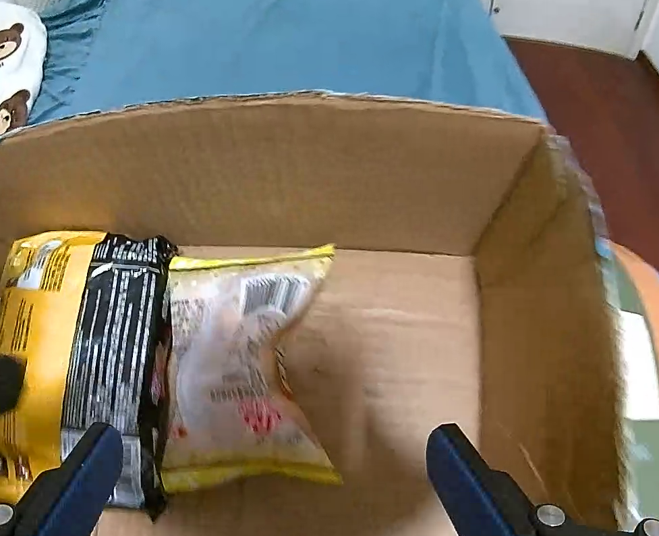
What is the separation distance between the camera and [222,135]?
0.16 m

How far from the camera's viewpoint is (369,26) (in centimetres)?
67.9

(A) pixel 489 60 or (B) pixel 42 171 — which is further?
(A) pixel 489 60

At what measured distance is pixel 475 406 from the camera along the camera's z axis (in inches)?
8.28

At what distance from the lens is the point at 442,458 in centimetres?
10.1

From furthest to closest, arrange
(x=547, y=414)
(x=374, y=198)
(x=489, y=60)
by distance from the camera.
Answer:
1. (x=489, y=60)
2. (x=374, y=198)
3. (x=547, y=414)

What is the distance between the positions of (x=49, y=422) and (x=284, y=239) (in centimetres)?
16.3

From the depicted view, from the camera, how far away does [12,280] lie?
18.8cm

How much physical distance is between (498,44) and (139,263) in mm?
698

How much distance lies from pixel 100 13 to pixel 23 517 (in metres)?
1.48

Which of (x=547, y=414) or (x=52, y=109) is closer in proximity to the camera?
(x=547, y=414)

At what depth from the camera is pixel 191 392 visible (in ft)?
0.58

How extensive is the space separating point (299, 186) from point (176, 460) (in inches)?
5.75

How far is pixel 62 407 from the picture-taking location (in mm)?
164

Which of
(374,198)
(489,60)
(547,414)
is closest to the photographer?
(547,414)

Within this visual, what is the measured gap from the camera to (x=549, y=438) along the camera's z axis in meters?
0.14

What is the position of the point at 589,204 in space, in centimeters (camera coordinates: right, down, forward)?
(9.3, -2.5, 12.6)

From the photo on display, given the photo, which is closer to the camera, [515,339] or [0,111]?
[515,339]

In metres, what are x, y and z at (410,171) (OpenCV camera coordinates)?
(0.036, -0.043, 0.177)

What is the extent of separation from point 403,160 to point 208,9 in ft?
3.17

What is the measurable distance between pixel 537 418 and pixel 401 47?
2.147ft

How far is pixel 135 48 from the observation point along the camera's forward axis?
875 millimetres

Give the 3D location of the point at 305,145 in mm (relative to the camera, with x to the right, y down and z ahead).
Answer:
(-9, -51, 166)
